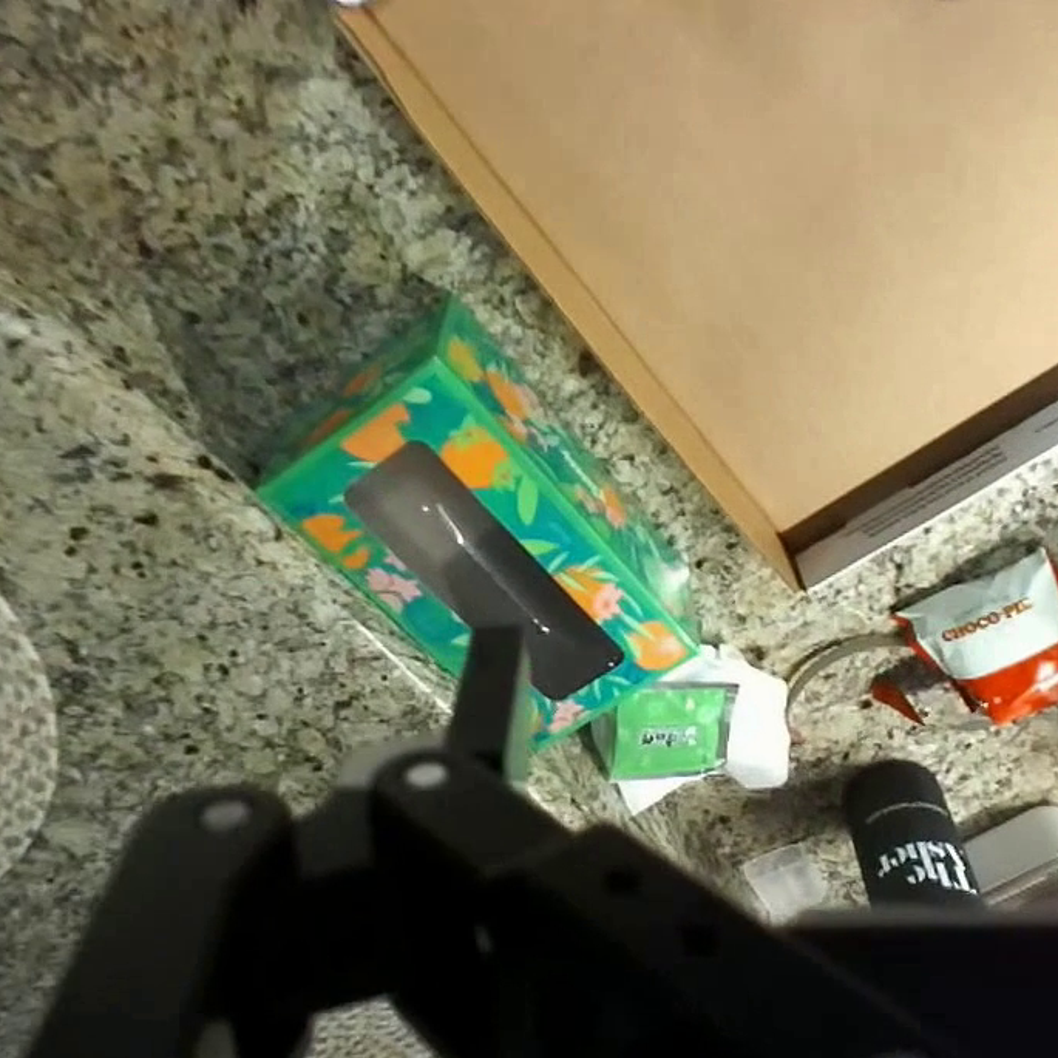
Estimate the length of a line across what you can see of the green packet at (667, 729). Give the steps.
Physical size: about 8.8 cm
Opposite edges: (595, 734), (729, 726)
Size in pixels = sqrt((729 - 595)^2 + (734 - 726)^2) = 134 px
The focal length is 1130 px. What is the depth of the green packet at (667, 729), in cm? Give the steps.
Depth = focal length * physical size / size in pixels = 1130 * 8.8 / 134 = 74.2 cm
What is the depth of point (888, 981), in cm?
8.9
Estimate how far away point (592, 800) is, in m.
0.720
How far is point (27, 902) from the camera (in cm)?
68.2
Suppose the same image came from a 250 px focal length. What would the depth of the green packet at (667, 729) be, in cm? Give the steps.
Depth = focal length * physical size / size in pixels = 250 * 8.8 / 134 = 16.4 cm
